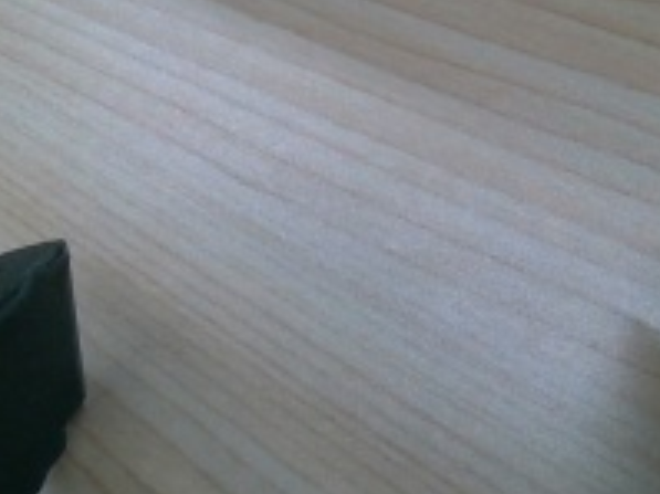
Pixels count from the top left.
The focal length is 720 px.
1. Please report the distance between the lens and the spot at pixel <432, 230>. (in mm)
117
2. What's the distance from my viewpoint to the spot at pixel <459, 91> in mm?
130
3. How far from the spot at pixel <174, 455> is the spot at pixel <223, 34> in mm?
77
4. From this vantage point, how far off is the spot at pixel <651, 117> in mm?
128
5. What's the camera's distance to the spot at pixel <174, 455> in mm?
102
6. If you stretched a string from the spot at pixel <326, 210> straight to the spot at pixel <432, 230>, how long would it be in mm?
18
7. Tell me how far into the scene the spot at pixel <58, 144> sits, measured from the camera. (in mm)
124
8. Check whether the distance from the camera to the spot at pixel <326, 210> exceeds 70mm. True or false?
True.
